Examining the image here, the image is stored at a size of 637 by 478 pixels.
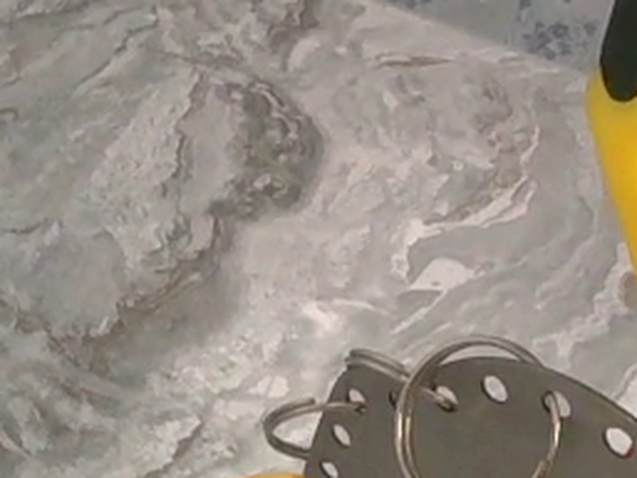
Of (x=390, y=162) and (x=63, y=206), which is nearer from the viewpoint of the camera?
(x=63, y=206)

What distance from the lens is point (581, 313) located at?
483mm

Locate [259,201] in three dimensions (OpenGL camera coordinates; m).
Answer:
(-0.029, 0.019, -0.505)

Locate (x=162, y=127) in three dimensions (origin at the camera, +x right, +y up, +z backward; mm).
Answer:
(-81, 60, -532)

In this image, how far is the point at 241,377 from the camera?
0.426 metres

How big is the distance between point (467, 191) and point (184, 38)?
0.196 m

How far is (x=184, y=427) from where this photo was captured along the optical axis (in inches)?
15.97

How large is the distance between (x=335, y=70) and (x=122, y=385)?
25.9 centimetres

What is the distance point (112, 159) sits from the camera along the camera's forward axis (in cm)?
50.9

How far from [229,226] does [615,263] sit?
20.5 centimetres

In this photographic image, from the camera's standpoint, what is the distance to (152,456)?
39.5 cm

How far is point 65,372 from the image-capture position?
0.416 m

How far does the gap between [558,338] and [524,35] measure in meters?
0.333

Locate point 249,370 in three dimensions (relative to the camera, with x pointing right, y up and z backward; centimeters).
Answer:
(-2.8, -5.5, -43.0)

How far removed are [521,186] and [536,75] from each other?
120 millimetres

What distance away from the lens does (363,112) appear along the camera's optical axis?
570 mm

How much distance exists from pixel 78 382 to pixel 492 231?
22.2 centimetres

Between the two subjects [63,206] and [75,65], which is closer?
[63,206]

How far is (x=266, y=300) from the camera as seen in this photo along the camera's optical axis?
0.459 meters

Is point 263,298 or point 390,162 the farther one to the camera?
point 390,162

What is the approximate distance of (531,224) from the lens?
524 millimetres
